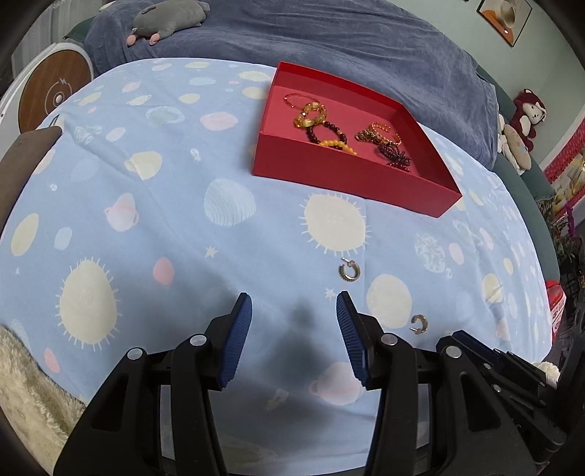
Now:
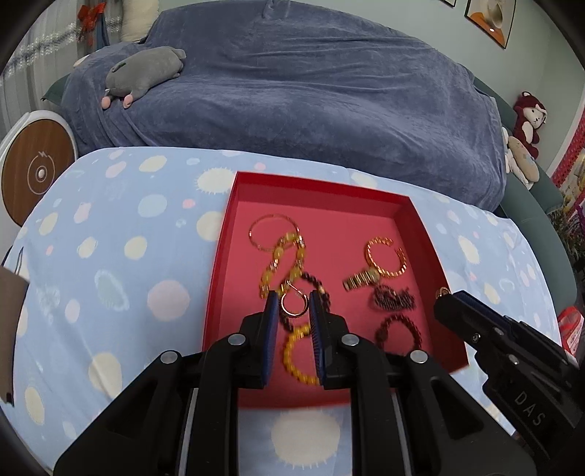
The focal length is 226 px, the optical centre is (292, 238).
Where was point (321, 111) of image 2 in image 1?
[332, 63]
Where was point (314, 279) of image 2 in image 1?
[333, 126]
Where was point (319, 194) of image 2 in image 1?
[336, 88]
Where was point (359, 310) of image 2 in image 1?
[367, 152]
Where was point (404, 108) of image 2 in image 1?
[406, 77]
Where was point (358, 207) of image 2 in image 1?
[364, 104]
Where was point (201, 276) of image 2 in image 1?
[248, 112]
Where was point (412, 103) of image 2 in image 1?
[414, 73]
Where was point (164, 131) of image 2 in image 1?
hidden
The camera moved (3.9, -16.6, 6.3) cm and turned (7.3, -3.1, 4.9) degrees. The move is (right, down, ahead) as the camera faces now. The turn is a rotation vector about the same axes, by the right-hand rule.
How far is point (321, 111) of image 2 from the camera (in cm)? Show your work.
Match in image 1: (332, 63)
Lens distortion: too large to triangulate
Depth by eye ~ 69.9 cm
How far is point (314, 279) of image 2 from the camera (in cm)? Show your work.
Match in image 1: (333, 126)
Lens distortion: too large to triangulate
Depth by eye ~ 23.5 cm
